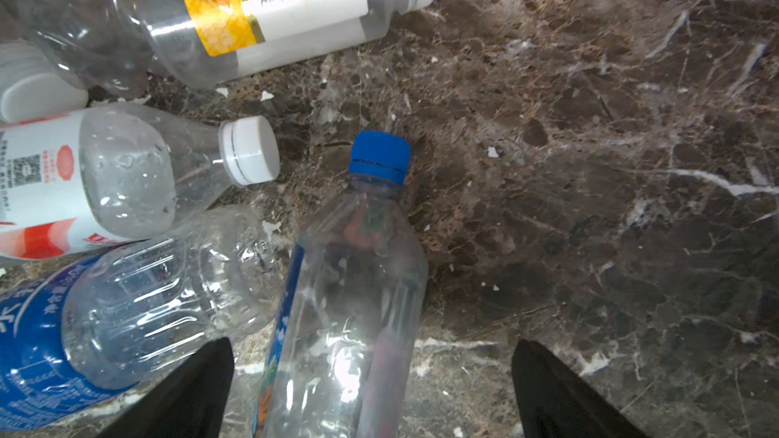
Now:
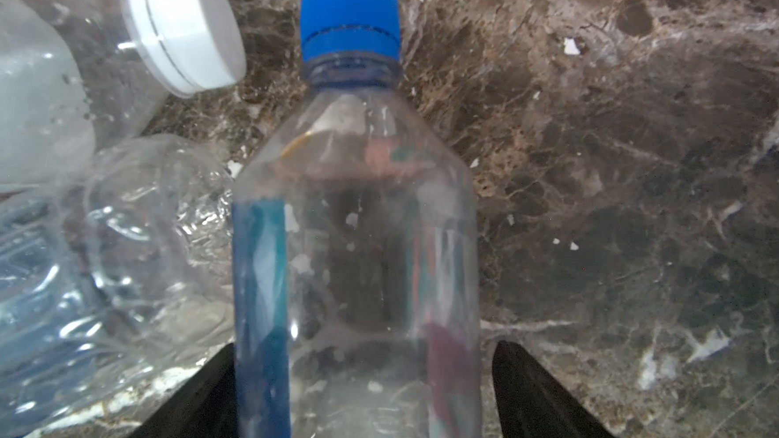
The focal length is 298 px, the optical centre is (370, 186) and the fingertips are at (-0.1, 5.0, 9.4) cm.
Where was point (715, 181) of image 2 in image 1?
[594, 246]
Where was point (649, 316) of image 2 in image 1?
[550, 341]
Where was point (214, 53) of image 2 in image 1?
[263, 165]
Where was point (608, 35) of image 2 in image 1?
[517, 145]
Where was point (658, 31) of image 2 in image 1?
[551, 143]
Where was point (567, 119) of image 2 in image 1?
[490, 200]
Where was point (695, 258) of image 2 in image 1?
[582, 300]
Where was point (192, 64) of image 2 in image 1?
[251, 172]
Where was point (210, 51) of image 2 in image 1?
[261, 164]
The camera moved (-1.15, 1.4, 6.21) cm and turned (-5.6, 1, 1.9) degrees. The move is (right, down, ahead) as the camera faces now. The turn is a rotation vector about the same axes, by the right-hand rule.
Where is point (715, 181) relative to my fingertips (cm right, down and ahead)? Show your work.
In image 1: (594, 246)
Lens distortion: small
Without the rotation = (594, 246) rotated by (5.6, -1, -1.9) degrees = (584, 208)
Parallax in x = 584 - 715 = -131 px
Pixels from centre = 584 - 370 = 214 px
Depth = (focal length * move right - pixels from centre * move ahead) / parallax = (298 * (-1.15) - 214 * 6.21) / (-131) = (-342.7 - 1328.94) / (-131) = -1671.64 / (-131) = 12.8 cm
Right of the camera = (x - centre x) * depth / focal length = (715 - 370) * 12.8 / 298 = 14.8 cm
Down from the camera = (y - centre y) * depth / focal length = (181 - 186) * 12.8 / 298 = -0.2 cm
Offset = (right, down, depth) - fingertips = (14.8, -0.2, 12.8) - (-0.1, 5.0, 9.4) = (14.9, -5.2, 3.4) cm
Would the fingertips close on that exact spot? no
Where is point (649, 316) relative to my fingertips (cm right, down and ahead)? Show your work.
In image 1: (550, 341)
Lens distortion: small
Without the rotation = (550, 341) rotated by (5.6, -1, -1.9) degrees = (540, 299)
Parallax in x = 540 - 649 = -109 px
Pixels from centre = 540 - 370 = 170 px
Depth = (focal length * move right - pixels from centre * move ahead) / parallax = (298 * (-1.15) - 170 * 6.21) / (-109) = (-342.7 - 1055.7) / (-109) = -1398.4 / (-109) = 12.8 cm
Right of the camera ~ 12.1 cm
Down from the camera ~ 5.2 cm
Offset = (right, down, depth) - fingertips = (12.1, 5.2, 12.8) - (-0.1, 5.0, 9.4) = (12.2, 0.2, 3.4) cm
Would the fingertips close on that exact spot? no
